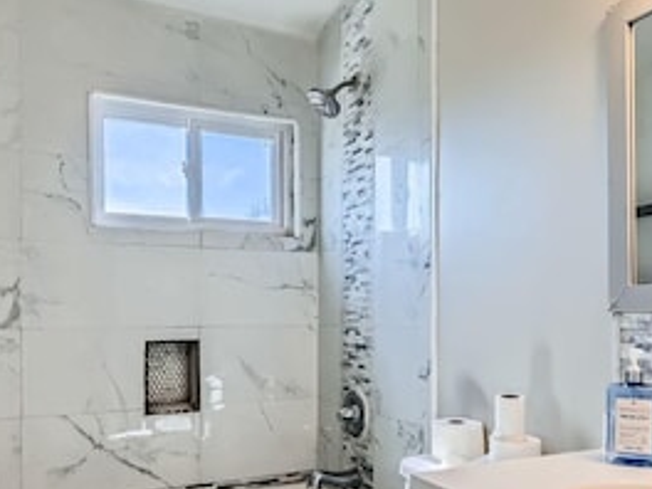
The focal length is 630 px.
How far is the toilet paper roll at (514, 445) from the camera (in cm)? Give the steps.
Endpoints: (488, 447), (541, 447)
True size ≈ 12.0 cm
Size in the image = 541 - 488 = 53 px
Depth = focal length * true size / size in the image = 630 * 12.0 / 53 = 142.6 cm
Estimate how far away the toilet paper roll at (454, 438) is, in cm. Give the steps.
Endpoints: (430, 442), (485, 441)
True size ≈ 14.1 cm
Size in the image = sqrt((485 - 430)^2 + (442 - 441)^2) = 55 px
Depth = focal length * true size / size in the image = 630 * 14.1 / 55 = 161.5 cm
